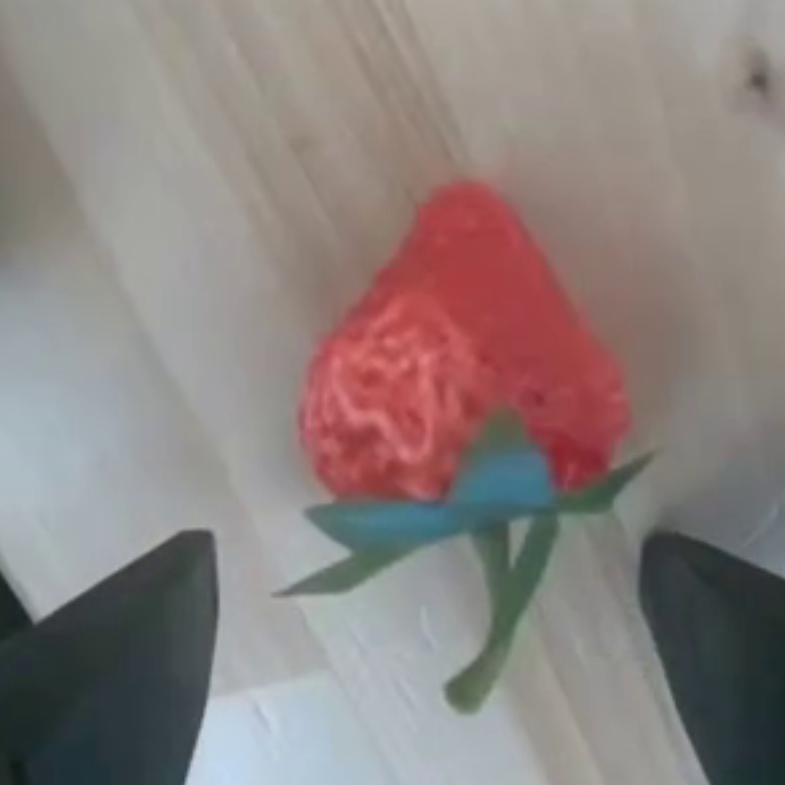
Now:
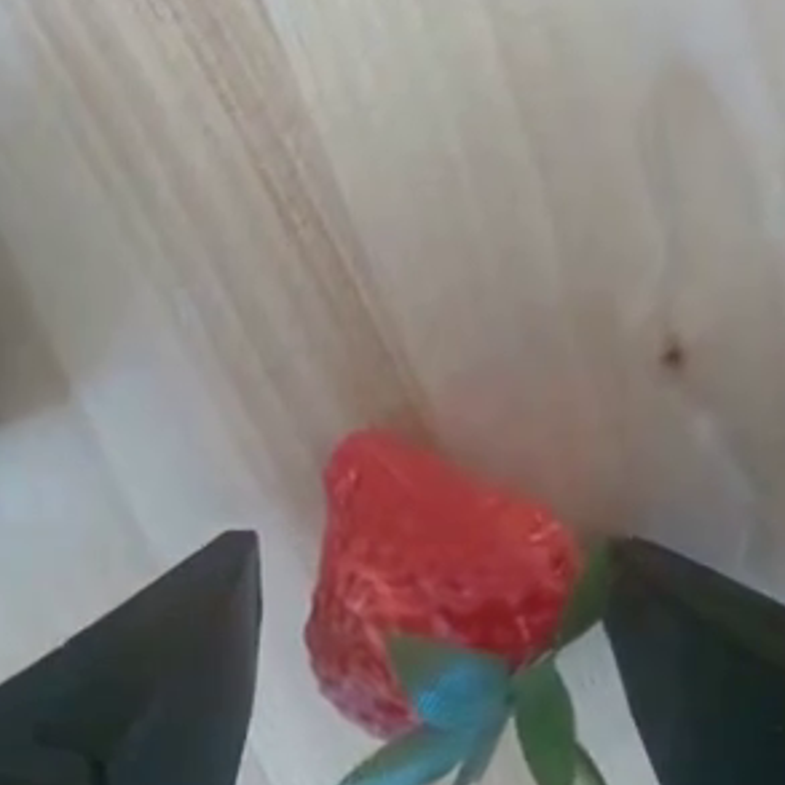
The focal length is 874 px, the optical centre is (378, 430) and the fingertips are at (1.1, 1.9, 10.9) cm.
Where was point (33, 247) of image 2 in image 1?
[16, 13]
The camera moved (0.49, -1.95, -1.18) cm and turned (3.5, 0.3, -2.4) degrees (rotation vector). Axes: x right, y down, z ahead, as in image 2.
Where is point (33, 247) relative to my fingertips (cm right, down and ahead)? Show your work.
Match in image 1: (16, 13)
Lens distortion: small
With the camera's turn undone = (16, 13) rotated by (-3.5, -0.3, 2.4) degrees = (37, 62)
Shift in y = 62 - 247 = -185 px
Pixels from centre = 62 - 430 = -368 px
Depth = (focal length * move down - pixels from centre * move ahead) / shift = (874 * (-1.95) - (-368) * (-1.18)) / (-185) = (-1704.3 - 434.24) / (-185) = -2138.54 / (-185) = 11.6 cm
Right of the camera = (x - centre x) * depth / focal length = (33 - 378) * 11.6 / 874 = -4.6 cm
Down from the camera = (y - centre y) * depth / focal length = (247 - 430) * 11.6 / 874 = -2.4 cm
From the fingertips = (right, down, depth) - fingertips = (-4.6, -2.4, 11.6) - (1.1, 1.9, 10.9) = (-5.7, -4.3, 0.7) cm
Would closing now pinch that exact spot? no
